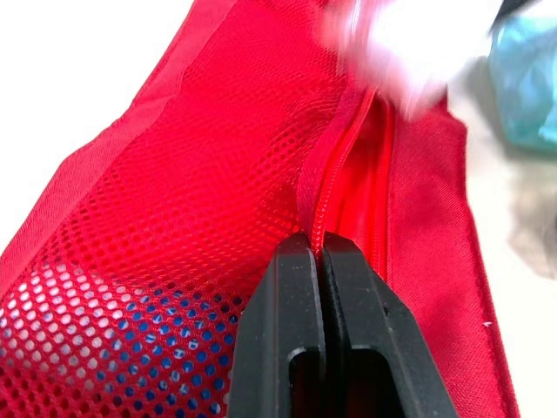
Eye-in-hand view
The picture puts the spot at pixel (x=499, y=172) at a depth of 14 cm.
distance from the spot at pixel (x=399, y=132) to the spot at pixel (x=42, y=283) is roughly 14 cm
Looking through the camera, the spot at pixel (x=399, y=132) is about 14 cm away.
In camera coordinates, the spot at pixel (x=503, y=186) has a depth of 14 cm.
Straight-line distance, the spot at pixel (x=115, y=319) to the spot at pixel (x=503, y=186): 15 cm.
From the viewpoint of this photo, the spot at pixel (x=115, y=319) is 9 cm away.
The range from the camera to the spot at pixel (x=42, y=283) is 10 cm.
